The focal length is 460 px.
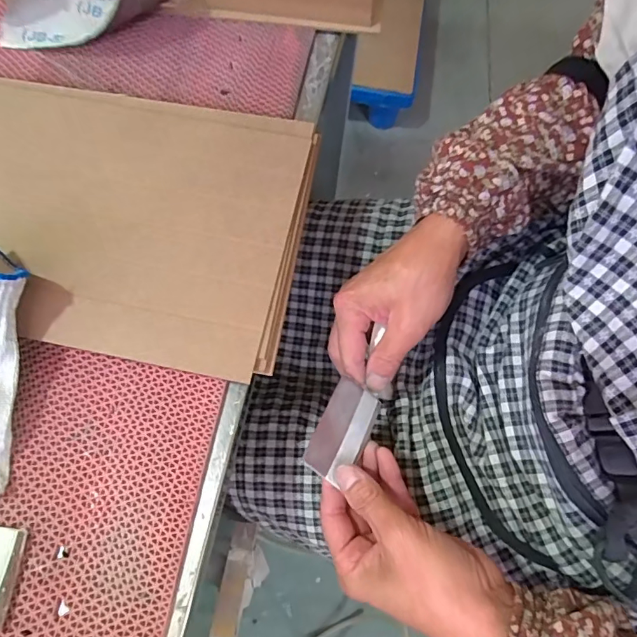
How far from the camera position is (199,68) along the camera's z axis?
1.378ft

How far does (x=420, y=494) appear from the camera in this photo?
36.5cm

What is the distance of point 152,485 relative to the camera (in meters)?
0.291

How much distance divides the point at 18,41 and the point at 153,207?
0.746 ft

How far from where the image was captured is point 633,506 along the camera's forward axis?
0.901ft

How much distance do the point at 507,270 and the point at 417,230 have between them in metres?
0.137

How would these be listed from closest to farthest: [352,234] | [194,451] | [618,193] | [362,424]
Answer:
1. [618,193]
2. [194,451]
3. [362,424]
4. [352,234]

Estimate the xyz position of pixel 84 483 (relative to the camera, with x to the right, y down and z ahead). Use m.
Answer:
(-0.154, 0.109, 0.290)

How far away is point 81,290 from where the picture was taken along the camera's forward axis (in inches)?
12.61

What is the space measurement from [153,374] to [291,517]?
0.575 ft

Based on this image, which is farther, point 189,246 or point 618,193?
point 189,246

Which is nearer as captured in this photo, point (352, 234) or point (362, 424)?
point (362, 424)

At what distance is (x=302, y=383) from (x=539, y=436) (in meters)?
0.215

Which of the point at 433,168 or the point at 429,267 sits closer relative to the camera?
the point at 429,267

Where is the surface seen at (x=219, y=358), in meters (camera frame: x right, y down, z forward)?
(-0.067, 0.028, 0.306)

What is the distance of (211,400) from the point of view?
314 millimetres

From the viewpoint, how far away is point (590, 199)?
0.891 feet

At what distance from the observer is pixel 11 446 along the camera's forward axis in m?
0.296

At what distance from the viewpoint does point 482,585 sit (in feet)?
0.834

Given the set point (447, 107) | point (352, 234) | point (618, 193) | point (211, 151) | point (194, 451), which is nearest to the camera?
point (618, 193)

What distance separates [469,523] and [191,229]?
1.014 ft

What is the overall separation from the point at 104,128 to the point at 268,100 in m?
0.137

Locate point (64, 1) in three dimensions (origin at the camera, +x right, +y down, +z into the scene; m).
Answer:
(-0.227, -0.280, 0.428)
